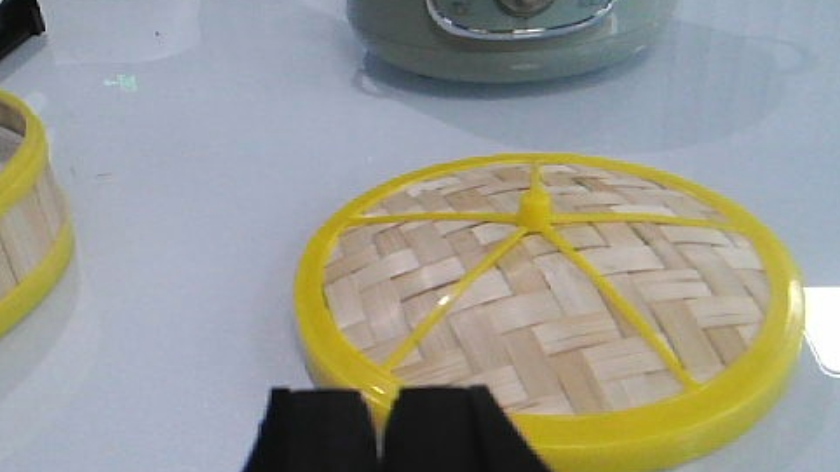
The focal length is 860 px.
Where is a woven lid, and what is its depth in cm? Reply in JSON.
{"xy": [623, 305], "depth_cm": 33.7}
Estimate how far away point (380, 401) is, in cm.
32.0
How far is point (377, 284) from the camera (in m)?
0.37
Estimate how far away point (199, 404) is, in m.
0.35
